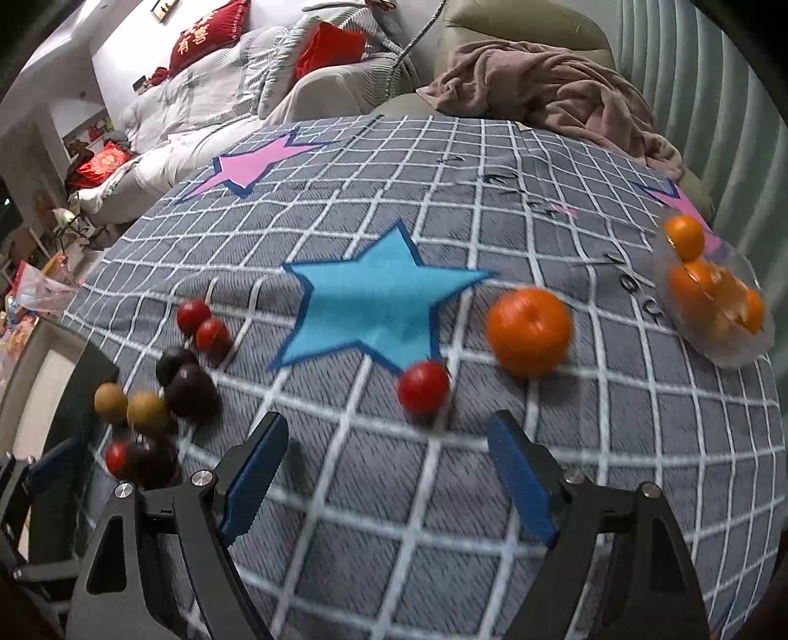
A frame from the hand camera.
Prompt: Can you tell me whether the mandarin or the lone red tomato at pixel (424, 387) is smaller in real life?
Response: lone red tomato

Prompt: Express, in the camera's frame, the shift needed to bring the mandarin at pixel (530, 331) to the location of the lone red tomato at pixel (424, 387): left/right, up/down, forward/back. Report lengths in m. Use signs: + is left and down and forward.
Response: +0.043, +0.022, +0.004

